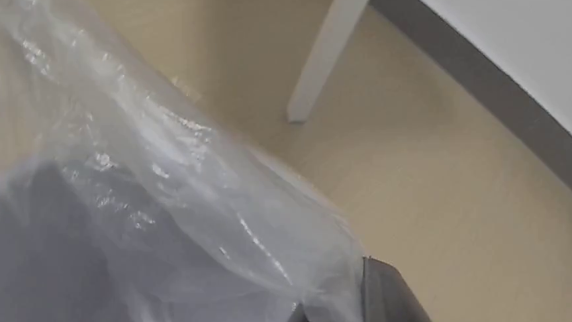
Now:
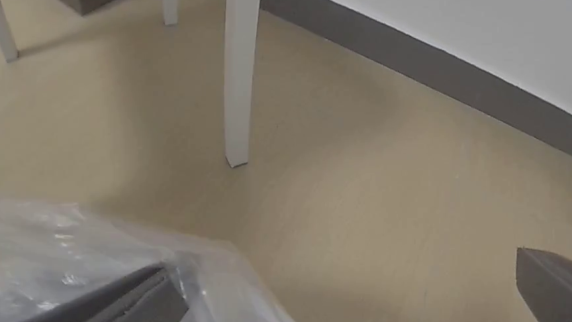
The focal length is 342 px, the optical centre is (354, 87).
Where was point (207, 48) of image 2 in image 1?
[290, 6]
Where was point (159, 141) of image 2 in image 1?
[227, 76]
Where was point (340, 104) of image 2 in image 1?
[401, 96]
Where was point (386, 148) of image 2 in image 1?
[434, 150]
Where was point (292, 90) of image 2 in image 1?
[361, 69]
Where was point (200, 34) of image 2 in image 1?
out of view
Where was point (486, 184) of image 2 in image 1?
[514, 213]
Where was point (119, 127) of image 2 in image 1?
[192, 51]
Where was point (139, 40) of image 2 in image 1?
out of view
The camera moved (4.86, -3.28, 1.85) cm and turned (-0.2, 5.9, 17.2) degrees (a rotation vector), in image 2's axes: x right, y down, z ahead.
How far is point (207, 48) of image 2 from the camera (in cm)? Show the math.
Match in image 1: (290, 6)
Lens distortion: too large to triangulate
Depth ≈ 64.0 cm
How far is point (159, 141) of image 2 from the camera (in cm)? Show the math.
Match in image 1: (227, 76)
Lens distortion: too large to triangulate
Depth ≈ 46.5 cm
